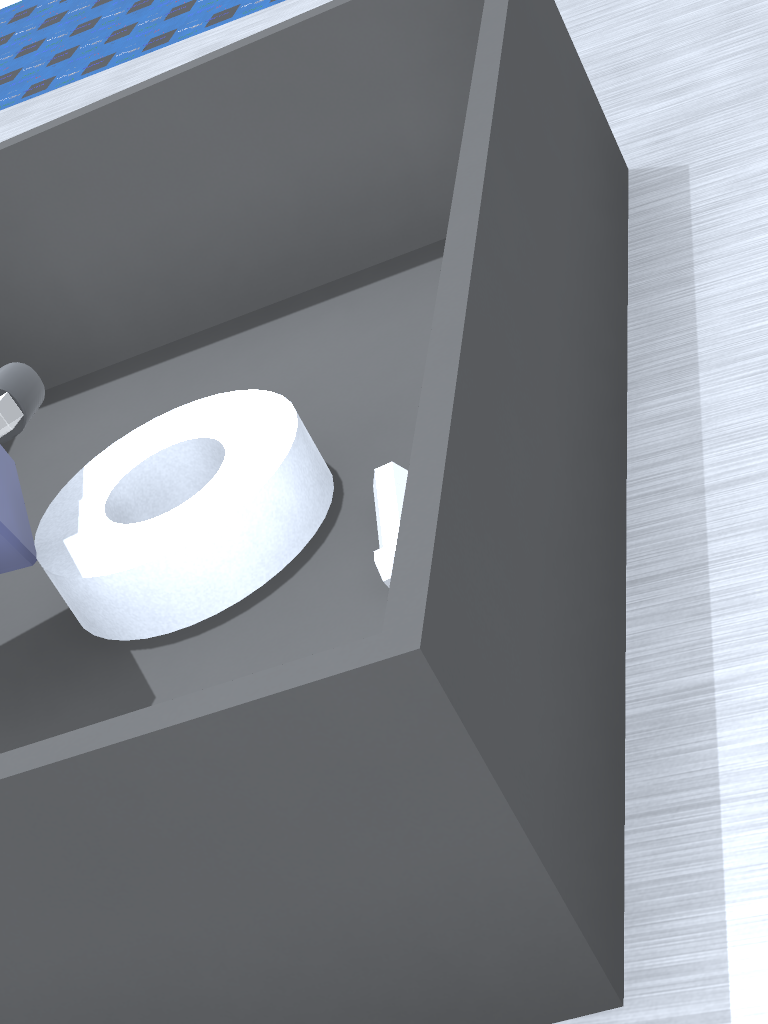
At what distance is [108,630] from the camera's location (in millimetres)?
477

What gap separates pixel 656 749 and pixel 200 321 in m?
0.272

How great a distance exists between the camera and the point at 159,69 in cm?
84.8

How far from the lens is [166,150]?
57.0cm

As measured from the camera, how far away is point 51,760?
1.000 ft

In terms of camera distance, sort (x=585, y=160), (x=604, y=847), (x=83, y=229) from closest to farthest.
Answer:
(x=604, y=847) → (x=585, y=160) → (x=83, y=229)

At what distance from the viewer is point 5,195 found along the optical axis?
58.3cm

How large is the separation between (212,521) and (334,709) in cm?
17.3

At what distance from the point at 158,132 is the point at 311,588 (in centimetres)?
16.9

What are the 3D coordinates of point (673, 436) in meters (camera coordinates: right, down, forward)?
(0.062, -0.016, 0.447)

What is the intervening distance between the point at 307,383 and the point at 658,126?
128 millimetres

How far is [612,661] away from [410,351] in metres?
0.167

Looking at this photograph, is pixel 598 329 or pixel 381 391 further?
pixel 381 391

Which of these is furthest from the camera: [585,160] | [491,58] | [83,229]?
[83,229]

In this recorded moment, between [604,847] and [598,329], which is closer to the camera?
[604,847]

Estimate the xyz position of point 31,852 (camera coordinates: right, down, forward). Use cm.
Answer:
(-5.3, 5.2, 31.5)

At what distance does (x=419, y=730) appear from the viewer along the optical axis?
0.294m

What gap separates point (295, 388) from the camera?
0.543 m

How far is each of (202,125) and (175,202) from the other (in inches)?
0.99

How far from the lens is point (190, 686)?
1.468ft

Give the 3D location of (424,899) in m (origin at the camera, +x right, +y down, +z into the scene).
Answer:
(0.006, 0.058, 0.312)

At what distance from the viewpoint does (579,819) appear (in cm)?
33.1
